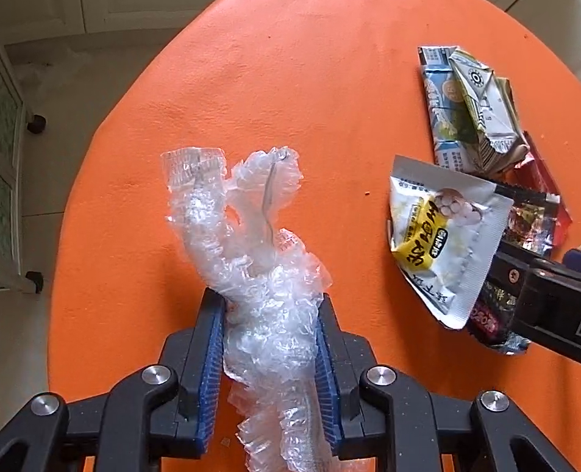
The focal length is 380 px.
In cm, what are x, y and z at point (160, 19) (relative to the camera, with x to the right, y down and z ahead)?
(-35.9, -60.5, 88.5)

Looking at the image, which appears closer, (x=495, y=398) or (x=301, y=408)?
(x=495, y=398)

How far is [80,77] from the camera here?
0.849 metres

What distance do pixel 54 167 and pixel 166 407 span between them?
2.993ft

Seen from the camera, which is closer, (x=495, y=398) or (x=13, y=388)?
(x=495, y=398)

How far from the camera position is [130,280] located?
0.134 metres

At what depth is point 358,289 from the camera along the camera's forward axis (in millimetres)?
164

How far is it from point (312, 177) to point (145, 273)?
8.5 cm

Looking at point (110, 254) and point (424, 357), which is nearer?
point (110, 254)

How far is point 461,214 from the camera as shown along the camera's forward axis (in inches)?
5.76

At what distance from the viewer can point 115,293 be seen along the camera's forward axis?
131 mm

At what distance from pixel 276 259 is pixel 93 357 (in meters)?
0.079

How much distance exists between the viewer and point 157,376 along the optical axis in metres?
0.076

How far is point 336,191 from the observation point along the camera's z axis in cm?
17.3

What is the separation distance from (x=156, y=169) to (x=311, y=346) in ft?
0.309

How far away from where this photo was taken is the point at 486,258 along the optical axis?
13.7 centimetres

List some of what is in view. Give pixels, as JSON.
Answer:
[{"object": "crumpled clear plastic wrap", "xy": [258, 269]}]

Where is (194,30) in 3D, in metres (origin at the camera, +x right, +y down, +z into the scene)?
(-0.049, -0.107, 0.171)
